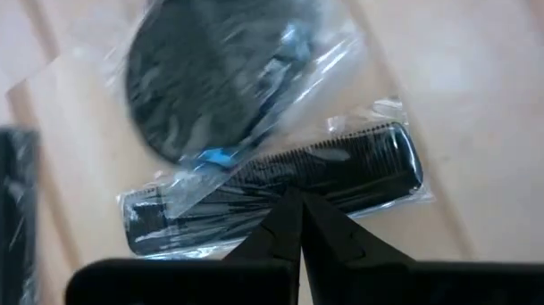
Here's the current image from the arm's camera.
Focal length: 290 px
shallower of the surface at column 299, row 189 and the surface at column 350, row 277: The surface at column 350, row 277
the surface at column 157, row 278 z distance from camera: 3.6 centimetres
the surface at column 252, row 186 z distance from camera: 10.7 centimetres
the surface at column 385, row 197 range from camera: 9.7 centimetres
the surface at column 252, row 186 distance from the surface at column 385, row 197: 4.6 centimetres
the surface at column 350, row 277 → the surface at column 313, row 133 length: 5.6 centimetres
